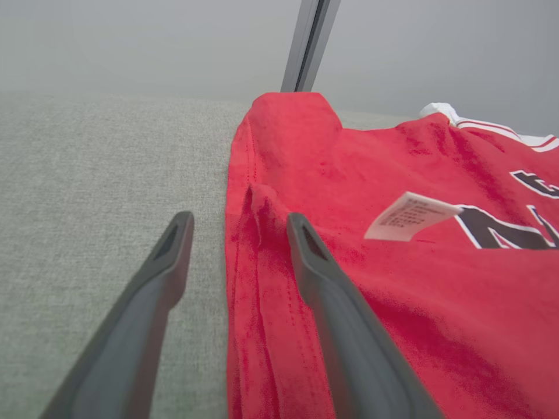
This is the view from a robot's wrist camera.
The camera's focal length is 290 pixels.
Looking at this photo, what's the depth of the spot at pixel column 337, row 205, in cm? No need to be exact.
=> It's 17 cm away.
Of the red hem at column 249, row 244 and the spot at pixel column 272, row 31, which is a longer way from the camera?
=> Looks like the spot at pixel column 272, row 31.
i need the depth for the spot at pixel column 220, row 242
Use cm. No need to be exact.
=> Looks like 14 cm.
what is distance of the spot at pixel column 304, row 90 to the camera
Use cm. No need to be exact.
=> That's 59 cm.
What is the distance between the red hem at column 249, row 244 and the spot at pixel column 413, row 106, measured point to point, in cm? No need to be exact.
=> That's roughly 65 cm.
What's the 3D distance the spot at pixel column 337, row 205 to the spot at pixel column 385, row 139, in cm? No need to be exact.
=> The distance is about 11 cm.
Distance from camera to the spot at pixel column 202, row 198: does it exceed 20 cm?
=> no
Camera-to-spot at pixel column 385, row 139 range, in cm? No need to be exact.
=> That's 25 cm.
